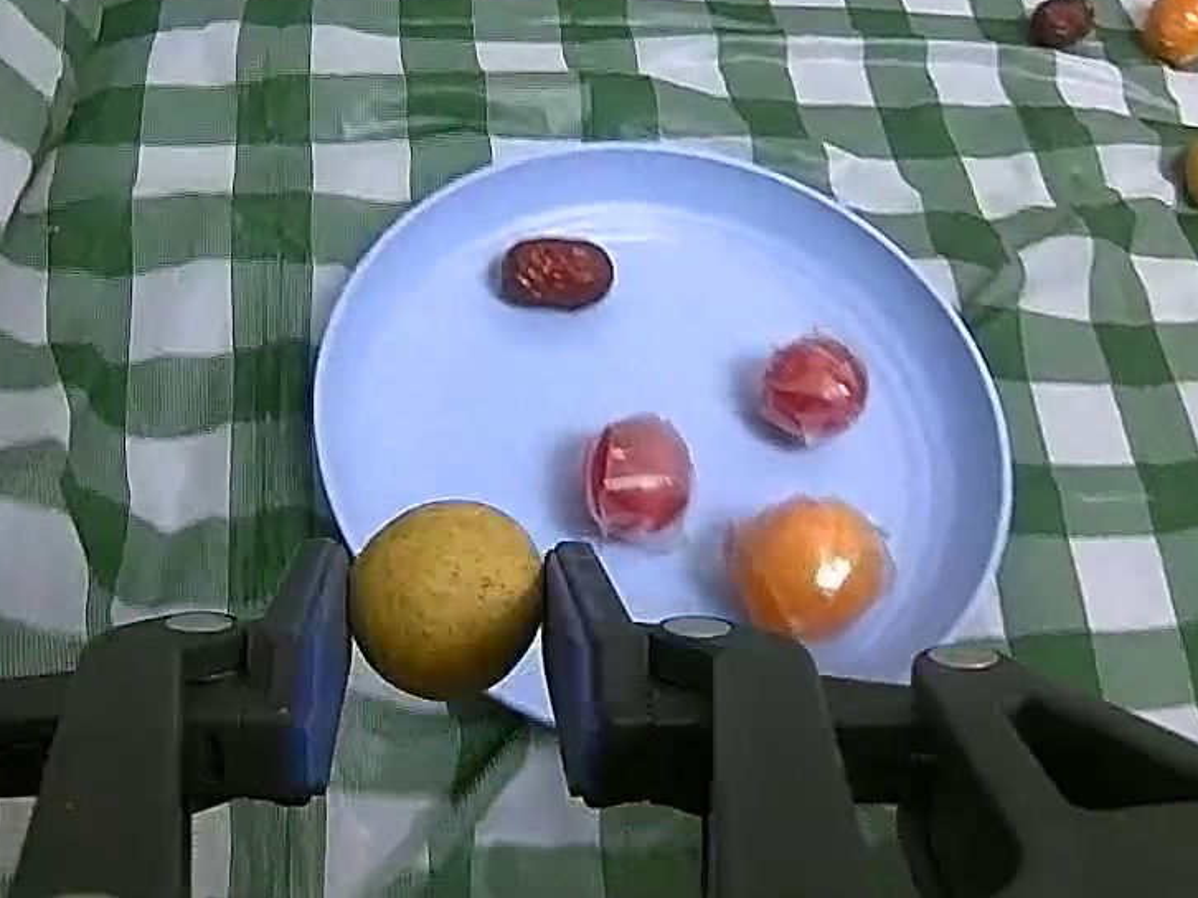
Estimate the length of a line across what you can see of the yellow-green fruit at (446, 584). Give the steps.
Real size: about 2.4 cm
Edges: (446, 502), (446, 700)
Size in the image = 700 - 502 = 198 px
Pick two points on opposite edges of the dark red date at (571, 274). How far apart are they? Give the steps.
Real size: about 3.5 cm
Edges: (495, 274), (613, 274)
Size in the image = 613 - 495 = 118 px
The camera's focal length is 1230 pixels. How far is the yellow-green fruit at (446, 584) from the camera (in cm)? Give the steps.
Depth = focal length * real size / size in the image = 1230 * 2.4 / 198 = 14.9 cm
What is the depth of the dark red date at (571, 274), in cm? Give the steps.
Depth = focal length * real size / size in the image = 1230 * 3.5 / 118 = 36.5 cm
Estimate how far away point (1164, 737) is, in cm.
7.7
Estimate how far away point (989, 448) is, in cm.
32.4
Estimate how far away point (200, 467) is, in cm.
33.0
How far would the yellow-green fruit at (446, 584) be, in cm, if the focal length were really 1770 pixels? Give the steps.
Depth = focal length * real size / size in the image = 1770 * 2.4 / 198 = 21.5 cm
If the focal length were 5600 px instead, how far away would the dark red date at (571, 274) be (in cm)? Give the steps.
Depth = focal length * real size / size in the image = 5600 * 3.5 / 118 = 166.1 cm
